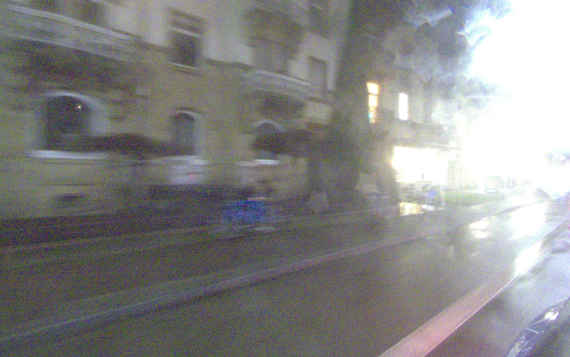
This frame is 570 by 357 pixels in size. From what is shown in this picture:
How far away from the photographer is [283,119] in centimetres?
1497

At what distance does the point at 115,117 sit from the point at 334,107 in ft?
24.1

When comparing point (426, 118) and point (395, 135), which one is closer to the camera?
point (395, 135)

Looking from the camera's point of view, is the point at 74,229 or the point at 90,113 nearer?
the point at 74,229

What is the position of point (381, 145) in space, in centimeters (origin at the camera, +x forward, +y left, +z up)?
(2080, -636, 209)

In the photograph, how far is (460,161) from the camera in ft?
95.1

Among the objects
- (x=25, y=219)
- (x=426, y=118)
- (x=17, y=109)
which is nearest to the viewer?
(x=25, y=219)

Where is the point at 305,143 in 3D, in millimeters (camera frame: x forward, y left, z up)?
(11432, -741, 1234)

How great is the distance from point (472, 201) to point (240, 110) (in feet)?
39.7

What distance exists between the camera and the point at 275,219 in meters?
7.47

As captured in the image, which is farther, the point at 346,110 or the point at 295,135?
the point at 346,110

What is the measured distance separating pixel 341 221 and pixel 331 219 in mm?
408

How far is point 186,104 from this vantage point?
12.4 m

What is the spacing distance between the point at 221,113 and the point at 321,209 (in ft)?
22.4

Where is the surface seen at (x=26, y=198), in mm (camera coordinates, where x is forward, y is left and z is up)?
(8939, 7379, -560)

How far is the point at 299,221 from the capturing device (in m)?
7.96

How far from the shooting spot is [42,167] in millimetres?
9153

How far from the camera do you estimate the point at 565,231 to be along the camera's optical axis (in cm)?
856

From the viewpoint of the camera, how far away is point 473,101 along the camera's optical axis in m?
30.5

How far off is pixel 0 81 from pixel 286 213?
28.1 feet

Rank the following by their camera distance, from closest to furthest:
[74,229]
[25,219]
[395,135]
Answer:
[74,229] → [25,219] → [395,135]

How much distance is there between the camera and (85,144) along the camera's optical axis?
7.35m

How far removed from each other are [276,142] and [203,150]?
4.72 meters
